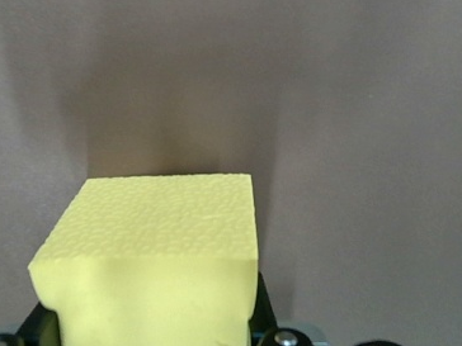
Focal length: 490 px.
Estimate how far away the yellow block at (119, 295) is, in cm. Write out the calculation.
Real size ≈ 5.4 cm
Edges: (38, 295), (254, 295)
Size in the image = 254 − 38 = 216 px
Depth = focal length × real size / size in the image = 490 × 5.4 / 216 = 12.2 cm
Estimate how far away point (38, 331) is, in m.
0.122
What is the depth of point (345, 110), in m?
0.181
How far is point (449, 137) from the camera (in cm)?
18.8
